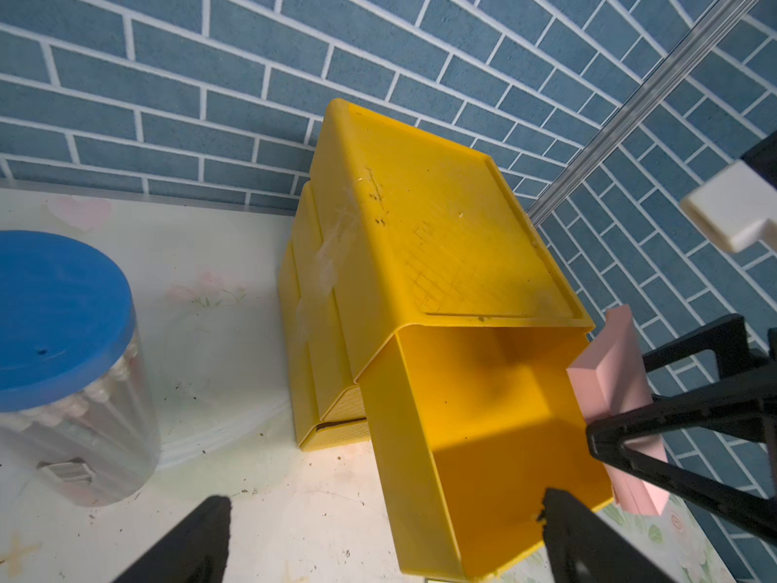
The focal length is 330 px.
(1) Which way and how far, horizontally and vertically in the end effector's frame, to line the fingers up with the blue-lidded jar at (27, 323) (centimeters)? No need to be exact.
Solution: left 13 centimeters, up 3 centimeters
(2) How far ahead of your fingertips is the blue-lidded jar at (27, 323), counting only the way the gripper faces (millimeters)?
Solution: approx. 41 millimeters
